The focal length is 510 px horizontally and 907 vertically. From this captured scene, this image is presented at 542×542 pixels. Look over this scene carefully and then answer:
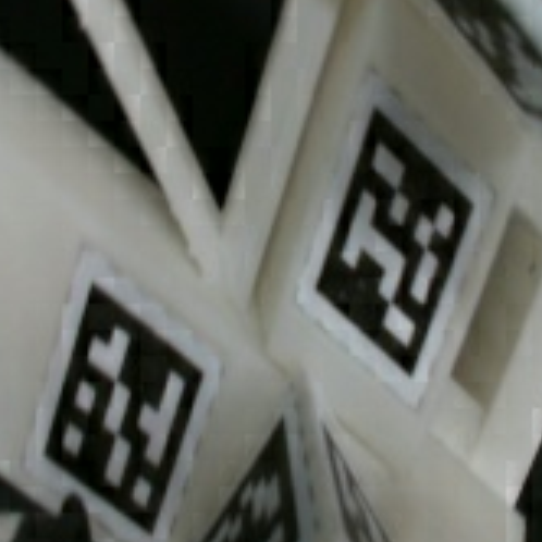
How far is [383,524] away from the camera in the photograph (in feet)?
0.315

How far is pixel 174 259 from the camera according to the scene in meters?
0.093

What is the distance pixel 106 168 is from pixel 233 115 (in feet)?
0.266

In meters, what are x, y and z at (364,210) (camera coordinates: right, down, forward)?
(0.016, -0.006, 0.088)

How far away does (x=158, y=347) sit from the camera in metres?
0.089

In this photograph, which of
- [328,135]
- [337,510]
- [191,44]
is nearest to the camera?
[337,510]

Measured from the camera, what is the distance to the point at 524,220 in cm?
18.4

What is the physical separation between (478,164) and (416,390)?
0.98 inches

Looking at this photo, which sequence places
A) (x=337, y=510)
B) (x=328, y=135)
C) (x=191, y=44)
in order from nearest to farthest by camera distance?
(x=337, y=510), (x=328, y=135), (x=191, y=44)

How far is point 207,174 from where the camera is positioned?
0.181m

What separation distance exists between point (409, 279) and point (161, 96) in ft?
0.161

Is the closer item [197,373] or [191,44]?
[197,373]

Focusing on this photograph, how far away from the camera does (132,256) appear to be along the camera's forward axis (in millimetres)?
86

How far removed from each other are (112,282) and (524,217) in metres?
0.149

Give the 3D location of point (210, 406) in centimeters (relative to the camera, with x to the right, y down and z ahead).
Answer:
(-1.1, 1.3, 9.1)

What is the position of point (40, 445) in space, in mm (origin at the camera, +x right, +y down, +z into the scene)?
(-40, 17, 89)

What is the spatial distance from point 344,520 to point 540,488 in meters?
0.182

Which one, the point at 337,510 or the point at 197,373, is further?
the point at 197,373

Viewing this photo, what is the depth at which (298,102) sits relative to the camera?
0.092 m

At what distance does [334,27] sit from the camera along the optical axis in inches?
3.63

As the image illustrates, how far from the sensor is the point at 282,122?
93mm
